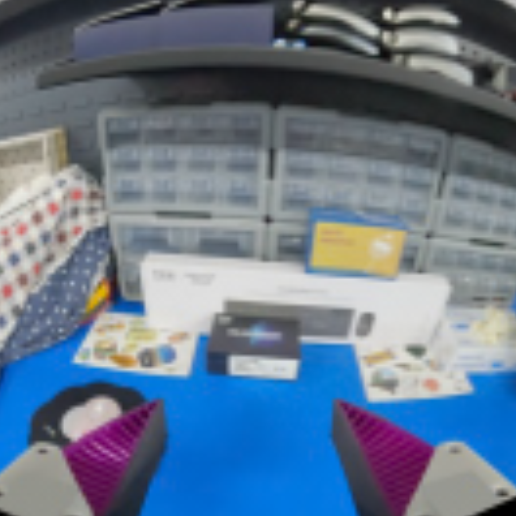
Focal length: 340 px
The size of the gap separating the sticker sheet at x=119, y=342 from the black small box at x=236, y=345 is 1.4 inches.
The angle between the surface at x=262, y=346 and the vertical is 85°.
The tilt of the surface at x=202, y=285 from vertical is 2°.
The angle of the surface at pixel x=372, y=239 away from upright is 3°.
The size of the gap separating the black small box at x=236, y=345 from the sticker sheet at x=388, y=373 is 4.4 inches.
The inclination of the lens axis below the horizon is 28°.
